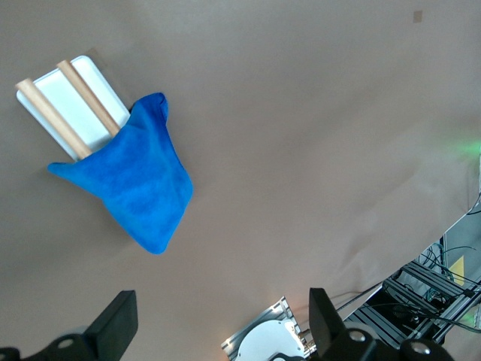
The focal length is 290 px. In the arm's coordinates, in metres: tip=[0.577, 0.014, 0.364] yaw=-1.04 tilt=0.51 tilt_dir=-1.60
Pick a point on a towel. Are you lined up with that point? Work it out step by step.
Towel: pixel (135, 185)
Going straight down, the gripper lands at: (150, 173)
Offset right in the picture: about -0.022 m
Offset up in the picture: about -0.008 m
Picture right, in the arm's axes = (cos(yaw), sin(yaw)) = (cos(-1.04), sin(-1.04)) = (0.506, -0.862)
Picture up, in the arm's axes = (-sin(yaw), cos(yaw)) = (0.862, 0.506)
Move = offset right * picture right + offset up * picture up = -0.022 * (0.506, -0.862) + (-0.008) * (0.862, 0.506) = (-0.018, 0.015) m
Goal = tip + move = (0.577, 0.014) + (-0.018, 0.015) = (0.559, 0.029) m
Length of the move = sqrt((-0.018)^2 + 0.015^2) = 0.023 m
Lined up (within 0.02 m)? 0.023 >= 0.02, so no
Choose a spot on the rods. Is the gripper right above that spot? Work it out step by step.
Rods: pixel (49, 113)
Going straight down, the gripper lands at: (150, 173)
Offset right in the picture: about -0.094 m
Offset up in the picture: about 0.085 m
Picture right, in the arm's axes = (cos(yaw), sin(yaw)) = (cos(-1.04), sin(-1.04)) = (0.506, -0.862)
Picture up, in the arm's axes = (-sin(yaw), cos(yaw)) = (0.862, 0.506)
Move = offset right * picture right + offset up * picture up = -0.094 * (0.506, -0.862) + 0.085 * (0.862, 0.506) = (0.026, 0.124) m
Goal = tip + move = (0.577, 0.014) + (0.026, 0.124) = (0.603, 0.138) m
Length of the move = sqrt(0.026^2 + 0.124^2) = 0.127 m
Lined up (within 0.02 m)? 0.127 >= 0.02, so no
